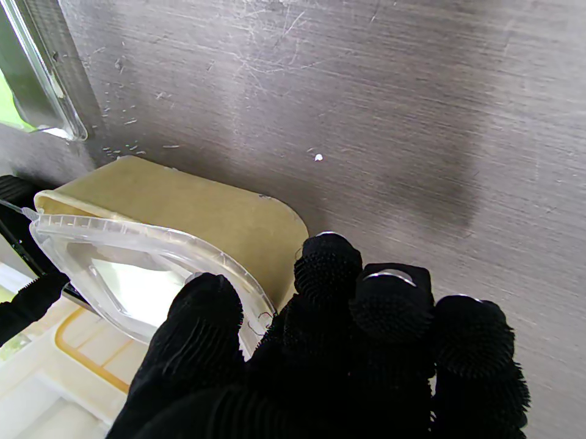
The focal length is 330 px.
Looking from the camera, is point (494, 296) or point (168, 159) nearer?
point (494, 296)

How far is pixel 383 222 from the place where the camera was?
16.4cm

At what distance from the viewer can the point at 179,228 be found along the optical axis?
6.12 inches

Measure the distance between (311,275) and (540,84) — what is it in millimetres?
93

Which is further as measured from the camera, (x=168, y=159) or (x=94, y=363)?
(x=94, y=363)

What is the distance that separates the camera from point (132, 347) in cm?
48.0

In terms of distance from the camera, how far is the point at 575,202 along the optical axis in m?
0.118

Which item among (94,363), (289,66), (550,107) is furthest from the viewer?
(94,363)

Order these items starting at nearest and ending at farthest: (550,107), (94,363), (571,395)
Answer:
(550,107), (571,395), (94,363)

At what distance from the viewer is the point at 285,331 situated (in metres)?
0.107

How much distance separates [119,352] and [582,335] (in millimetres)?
517

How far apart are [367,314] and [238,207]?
0.101 metres

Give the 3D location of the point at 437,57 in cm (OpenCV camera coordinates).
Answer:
(4.8, -5.3, 11.0)

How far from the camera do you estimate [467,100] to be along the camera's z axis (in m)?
0.114

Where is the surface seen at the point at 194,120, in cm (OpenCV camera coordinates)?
(-5.1, -5.2, 17.8)

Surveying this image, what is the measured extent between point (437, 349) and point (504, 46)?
0.092 meters

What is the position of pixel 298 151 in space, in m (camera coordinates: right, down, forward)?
(0.003, -0.032, 0.160)

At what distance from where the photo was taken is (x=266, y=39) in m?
0.133

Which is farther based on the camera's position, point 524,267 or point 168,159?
point 168,159

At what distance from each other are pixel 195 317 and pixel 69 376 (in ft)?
1.538

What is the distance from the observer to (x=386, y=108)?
0.421 feet

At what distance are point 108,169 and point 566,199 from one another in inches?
8.58

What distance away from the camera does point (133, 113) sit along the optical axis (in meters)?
0.196
